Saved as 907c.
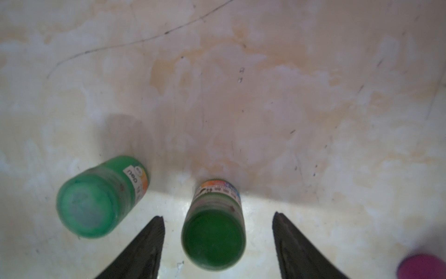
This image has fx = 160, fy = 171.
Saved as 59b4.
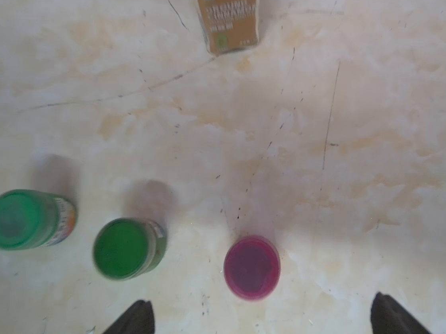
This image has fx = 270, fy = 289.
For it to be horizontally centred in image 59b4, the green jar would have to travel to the right.
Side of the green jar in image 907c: left.
